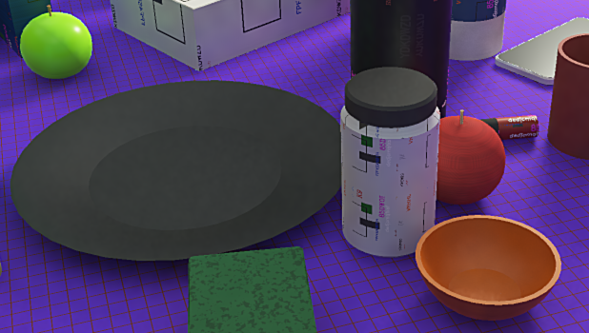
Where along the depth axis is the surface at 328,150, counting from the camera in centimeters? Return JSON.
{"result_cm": 69.3}
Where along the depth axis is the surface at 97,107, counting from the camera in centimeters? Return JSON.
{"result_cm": 76.2}
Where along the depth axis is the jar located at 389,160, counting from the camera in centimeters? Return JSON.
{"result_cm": 55.4}
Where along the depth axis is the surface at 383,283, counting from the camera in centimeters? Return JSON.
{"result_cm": 58.1}
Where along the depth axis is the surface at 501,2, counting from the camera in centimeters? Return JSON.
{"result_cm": 83.4}
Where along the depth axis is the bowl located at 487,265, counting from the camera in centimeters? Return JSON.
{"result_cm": 58.3}
